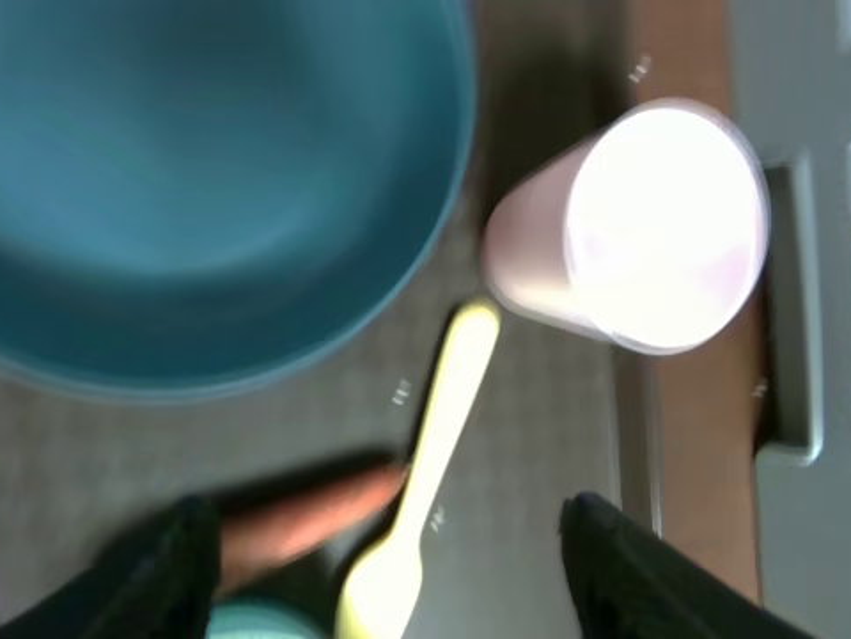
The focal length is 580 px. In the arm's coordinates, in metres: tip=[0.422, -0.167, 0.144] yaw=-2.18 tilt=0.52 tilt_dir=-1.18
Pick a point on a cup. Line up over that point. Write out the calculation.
Cup: pixel (626, 236)
Going straight down, the gripper lands at: (274, 393)
Offset right in the picture ≈ 0.104 m
Offset up in the picture ≈ 0.060 m
Picture right, in the arm's axes = (cos(yaw), sin(yaw)) = (cos(-2.18), sin(-2.18)) = (-0.572, -0.820)
Picture up, in the arm's axes = (-sin(yaw), cos(yaw)) = (0.820, -0.572)
Move = offset right × picture right + offset up × picture up = 0.104 × (-0.572, -0.820) + 0.060 × (0.820, -0.572) = (-0.010, -0.120) m
Target = tip + move = (0.422, -0.167) + (-0.010, -0.120) = (0.412, -0.287) m
Distance to move = √((-0.010)² + (-0.120)²) = 0.120 m
Lined up before the move (within 0.02 m)? 0.120 ≥ 0.02, so no
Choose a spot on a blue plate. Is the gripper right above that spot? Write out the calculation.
Blue plate: pixel (139, 180)
Going straight down, the gripper lands at: (274, 393)
Offset right in the picture ≈ -0.053 m
Offset up in the picture ≈ 0.084 m
Picture right, in the arm's axes = (cos(yaw), sin(yaw)) = (cos(-2.18), sin(-2.18)) = (-0.572, -0.820)
Picture up, in the arm's axes = (-sin(yaw), cos(yaw)) = (0.820, -0.572)
Move = offset right × picture right + offset up × picture up = -0.053 × (-0.572, -0.820) + 0.084 × (0.820, -0.572) = (0.099, -0.005) m
Target = tip + move = (0.422, -0.167) + (0.099, -0.005) = (0.521, -0.172) m
Distance to move = √(0.099² + (-0.005)²) = 0.099 m
Lined up (within 0.02 m)? 0.099 ≥ 0.02, so no
